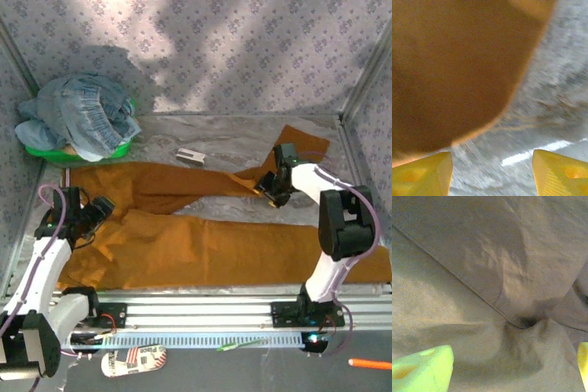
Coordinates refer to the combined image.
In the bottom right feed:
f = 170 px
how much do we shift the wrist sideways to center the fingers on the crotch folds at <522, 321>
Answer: 1.1 cm right.
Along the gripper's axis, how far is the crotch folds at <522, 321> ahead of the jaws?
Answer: 9.6 cm.
